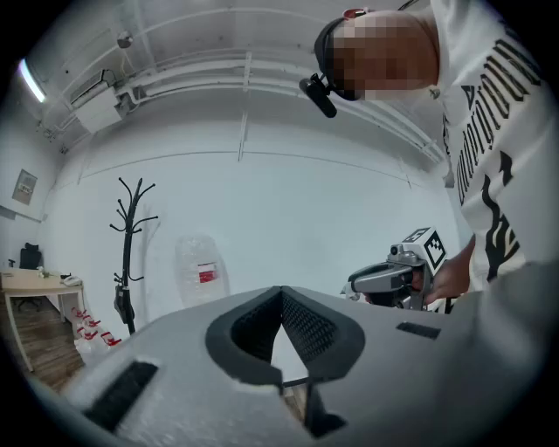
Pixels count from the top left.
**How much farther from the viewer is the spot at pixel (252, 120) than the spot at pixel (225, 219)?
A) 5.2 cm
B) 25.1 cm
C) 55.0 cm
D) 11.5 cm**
B

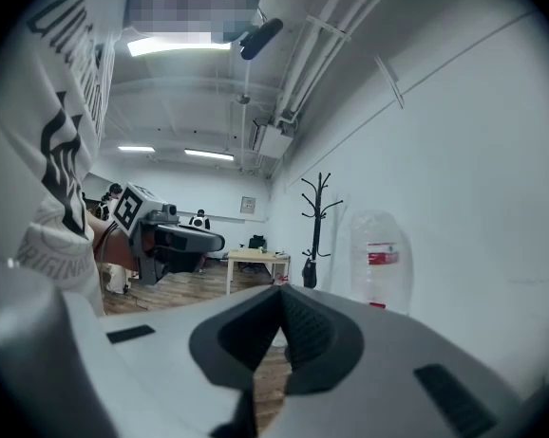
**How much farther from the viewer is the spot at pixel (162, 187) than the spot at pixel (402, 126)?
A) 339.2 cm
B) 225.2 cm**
A

